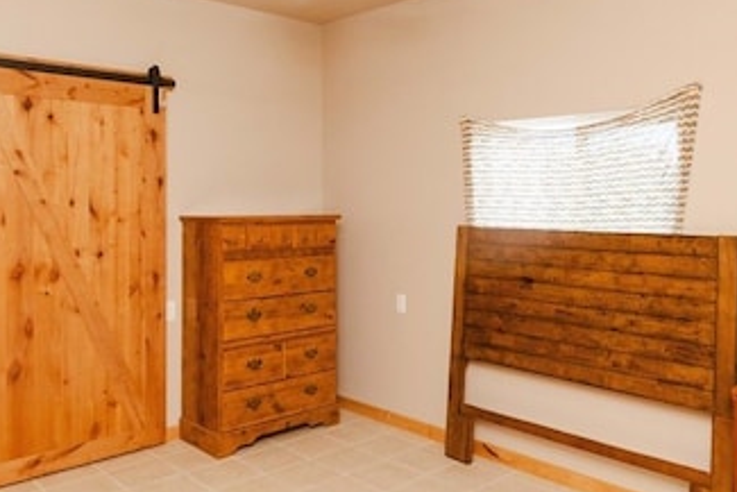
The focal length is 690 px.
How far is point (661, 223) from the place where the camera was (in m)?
3.29

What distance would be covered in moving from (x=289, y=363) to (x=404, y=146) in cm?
160

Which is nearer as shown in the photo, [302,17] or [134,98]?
[134,98]

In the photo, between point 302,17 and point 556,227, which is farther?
point 302,17

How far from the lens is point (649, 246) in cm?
324

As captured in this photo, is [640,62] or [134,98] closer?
[640,62]

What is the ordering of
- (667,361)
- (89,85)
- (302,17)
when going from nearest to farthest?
(667,361) < (89,85) < (302,17)

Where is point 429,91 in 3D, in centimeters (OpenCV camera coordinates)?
(39, -98, 435)

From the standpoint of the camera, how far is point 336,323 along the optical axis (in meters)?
4.73

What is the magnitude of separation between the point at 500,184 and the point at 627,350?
3.86ft

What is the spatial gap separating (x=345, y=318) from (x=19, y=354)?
2165 mm

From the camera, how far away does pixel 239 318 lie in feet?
13.6

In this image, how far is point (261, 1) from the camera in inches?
177

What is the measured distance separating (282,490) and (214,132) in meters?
2.31

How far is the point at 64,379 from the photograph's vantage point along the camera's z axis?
3.91m

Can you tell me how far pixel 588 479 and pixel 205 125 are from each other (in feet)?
10.3

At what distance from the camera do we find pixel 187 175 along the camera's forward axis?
4.42m

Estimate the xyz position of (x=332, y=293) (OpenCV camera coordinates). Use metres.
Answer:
(-0.24, 0.32, 4.61)

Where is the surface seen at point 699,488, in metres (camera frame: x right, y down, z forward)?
(1.46, 1.07, 3.05)

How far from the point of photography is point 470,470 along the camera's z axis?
12.9 feet

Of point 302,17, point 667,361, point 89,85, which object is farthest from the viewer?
point 302,17

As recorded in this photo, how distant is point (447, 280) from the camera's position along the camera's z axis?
429 centimetres

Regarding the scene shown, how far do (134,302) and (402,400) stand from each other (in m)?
1.83
